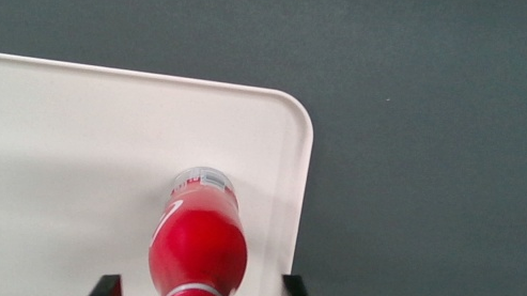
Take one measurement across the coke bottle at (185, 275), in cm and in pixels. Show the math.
Real span ≈ 4.1 cm
Edges: (151, 275), (244, 275)
Span in pixels = 244 - 151 = 93 px
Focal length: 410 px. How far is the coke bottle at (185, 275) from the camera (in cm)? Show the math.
Depth = focal length × real span / span in pixels = 410 × 4.1 / 93 = 18.1 cm
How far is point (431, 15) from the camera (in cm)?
30.1
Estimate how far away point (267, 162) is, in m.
0.311
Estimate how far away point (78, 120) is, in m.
0.297
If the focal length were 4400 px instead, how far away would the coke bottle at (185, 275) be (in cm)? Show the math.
Depth = focal length × real span / span in pixels = 4400 × 4.1 / 93 = 194.0 cm
